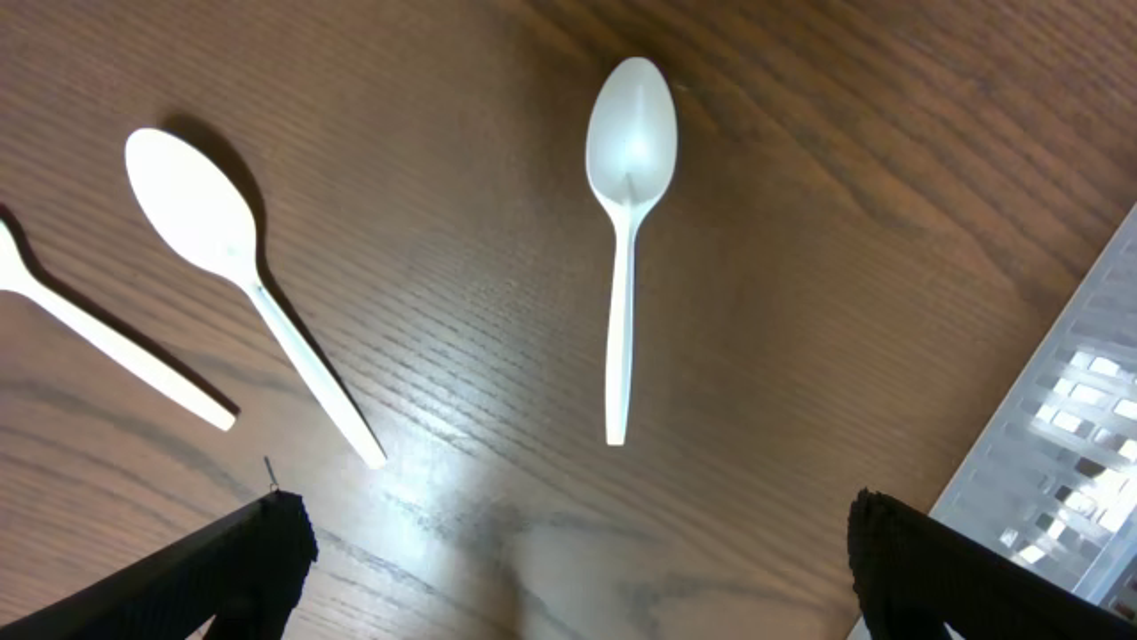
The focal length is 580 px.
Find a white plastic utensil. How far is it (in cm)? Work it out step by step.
Pixel: (633, 130)
Edge pixels: (631, 59), (631, 368)
Apparent span = 368 - 59 = 309 px
True span ≈ 13.2 cm
Distance from the camera = focal length × true span / apparent span = 580 × 13.2 / 309 = 24.8 cm
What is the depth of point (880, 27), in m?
0.244
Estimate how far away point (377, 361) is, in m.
0.262
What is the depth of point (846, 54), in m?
0.245
